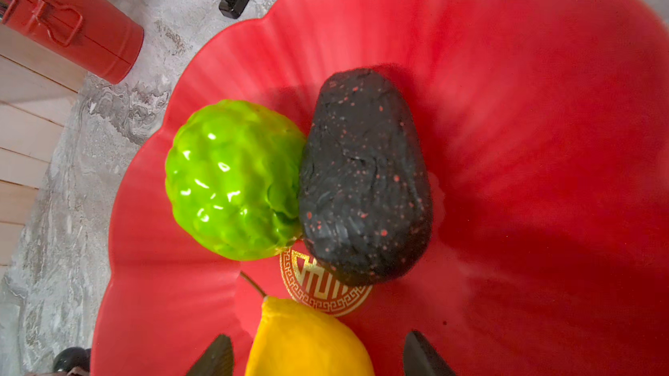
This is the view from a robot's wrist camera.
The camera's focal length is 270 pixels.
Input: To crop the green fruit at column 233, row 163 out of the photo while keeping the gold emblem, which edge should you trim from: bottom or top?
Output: top
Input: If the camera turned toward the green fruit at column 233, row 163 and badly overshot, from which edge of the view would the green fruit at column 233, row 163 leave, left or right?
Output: right
